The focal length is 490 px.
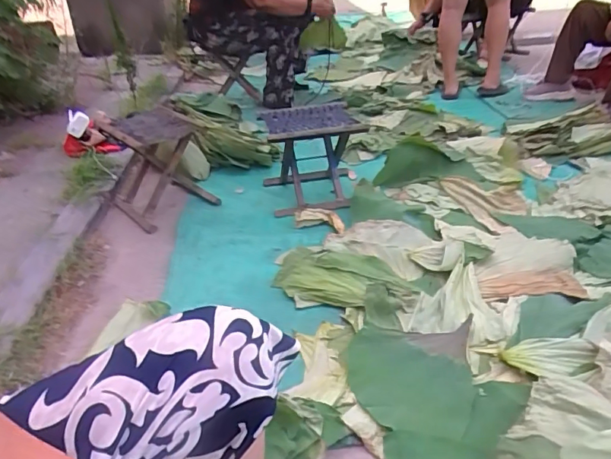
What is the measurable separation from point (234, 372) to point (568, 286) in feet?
3.285

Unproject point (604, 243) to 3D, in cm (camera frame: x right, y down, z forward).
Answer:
(76.2, 3.6, 125.8)

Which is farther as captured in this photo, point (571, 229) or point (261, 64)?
point (261, 64)

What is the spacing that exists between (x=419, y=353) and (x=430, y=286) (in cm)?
25.9

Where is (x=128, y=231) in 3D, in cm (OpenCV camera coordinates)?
(-53.3, 0.6, 148.9)

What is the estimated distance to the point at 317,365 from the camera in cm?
103.3

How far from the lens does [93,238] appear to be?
1.414m

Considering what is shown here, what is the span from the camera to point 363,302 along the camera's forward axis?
1.151 m

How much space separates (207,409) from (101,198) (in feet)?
4.445

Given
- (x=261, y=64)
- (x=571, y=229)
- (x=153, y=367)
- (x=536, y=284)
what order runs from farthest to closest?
(x=261, y=64)
(x=571, y=229)
(x=536, y=284)
(x=153, y=367)

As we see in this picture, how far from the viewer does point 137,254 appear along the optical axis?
4.563 feet

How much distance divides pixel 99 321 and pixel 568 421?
98.9 cm

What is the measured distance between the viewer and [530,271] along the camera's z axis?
120.7 cm

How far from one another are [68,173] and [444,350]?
1367mm

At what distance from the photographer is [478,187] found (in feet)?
5.084

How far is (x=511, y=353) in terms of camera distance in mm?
953

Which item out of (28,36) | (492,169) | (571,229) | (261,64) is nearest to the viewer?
(571,229)

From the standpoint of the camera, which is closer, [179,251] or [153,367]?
[153,367]

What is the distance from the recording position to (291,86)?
2.255 metres

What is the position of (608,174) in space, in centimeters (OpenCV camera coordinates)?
(99.8, -18.2, 162.7)

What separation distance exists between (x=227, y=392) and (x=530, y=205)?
4.449 feet

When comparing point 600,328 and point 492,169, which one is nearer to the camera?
point 600,328

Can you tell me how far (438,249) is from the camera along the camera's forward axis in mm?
1292
